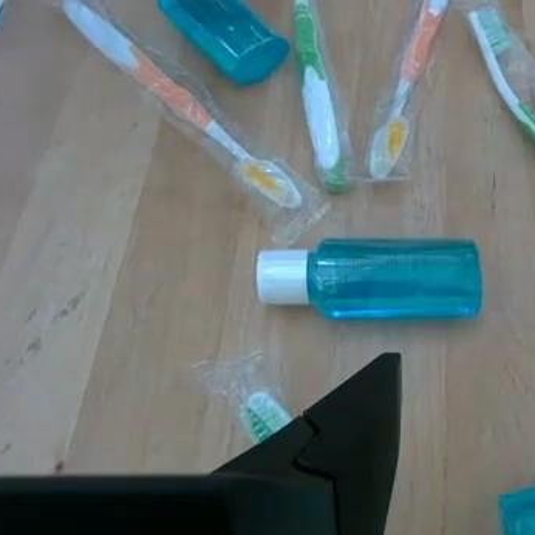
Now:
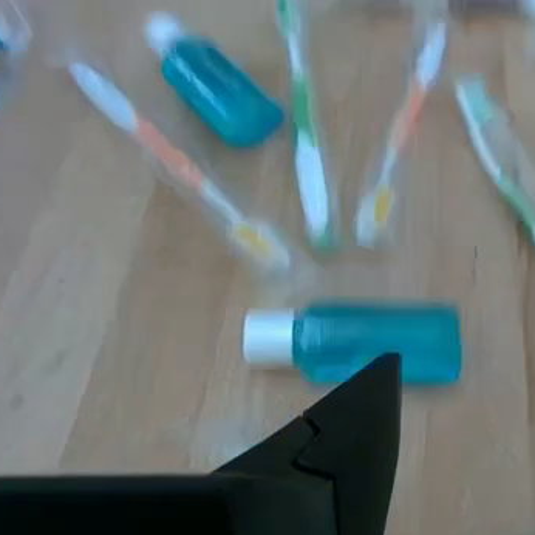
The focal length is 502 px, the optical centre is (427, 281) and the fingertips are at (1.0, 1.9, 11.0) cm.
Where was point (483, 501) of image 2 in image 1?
[504, 437]
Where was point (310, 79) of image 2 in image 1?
[315, 9]
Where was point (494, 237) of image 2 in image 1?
[512, 168]
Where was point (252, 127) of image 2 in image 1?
[256, 61]
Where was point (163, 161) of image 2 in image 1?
[165, 100]
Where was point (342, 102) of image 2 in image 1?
[349, 32]
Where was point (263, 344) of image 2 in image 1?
[277, 284]
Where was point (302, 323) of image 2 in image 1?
[316, 262]
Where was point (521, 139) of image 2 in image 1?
out of view
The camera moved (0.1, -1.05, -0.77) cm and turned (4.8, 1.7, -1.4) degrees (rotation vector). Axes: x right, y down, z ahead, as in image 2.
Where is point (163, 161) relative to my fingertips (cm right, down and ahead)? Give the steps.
Same point in image 1: (165, 100)
Lens distortion: small
Without the rotation = (165, 100) rotated by (-4.8, -1.7, 1.4) degrees = (157, 137)
Shift in y = 137 - 161 = -24 px
Pixels from centre = 137 - 281 = -144 px
Depth = (focal length * move down - pixels from centre * move ahead) / shift = (502 * (-1.05) - (-144) * (-0.77)) / (-24) = (-527.1 - 110.88) / (-24) = -637.98 / (-24) = 26.6 cm
Right of the camera = (x - centre x) * depth / focal length = (163 - 427) * 26.6 / 502 = -14.0 cm
Down from the camera = (y - centre y) * depth / focal length = (161 - 281) * 26.6 / 502 = -6.4 cm
From the fingertips = (right, down, depth) - fingertips = (-14.0, -6.4, 26.6) - (1.0, 1.9, 11.0) = (-15.0, -8.3, 15.6) cm
Between the fingers? no
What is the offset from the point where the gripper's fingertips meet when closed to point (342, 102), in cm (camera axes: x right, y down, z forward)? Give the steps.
Same point in image 1: (349, 32)
Lens distortion: small
Without the rotation = (349, 32) rotated by (-4.8, -1.7, 1.4) degrees = (342, 79)
Shift in y = 79 - 102 = -23 px
Pixels from centre = 79 - 281 = -202 px
Depth = (focal length * move down - pixels from centre * move ahead) / shift = (502 * (-1.05) - (-202) * (-0.77)) / (-23) = (-527.1 - 155.54) / (-23) = -682.64 / (-23) = 29.7 cm
Right of the camera = (x - centre x) * depth / focal length = (342 - 427) * 29.7 / 502 = -5.0 cm
Down from the camera = (y - centre y) * depth / focal length = (102 - 281) * 29.7 / 502 = -10.6 cm
From the fingertips = (right, down, depth) - fingertips = (-5.0, -10.6, 29.7) - (1.0, 1.9, 11.0) = (-6.0, -12.5, 18.7) cm
Between the fingers? no
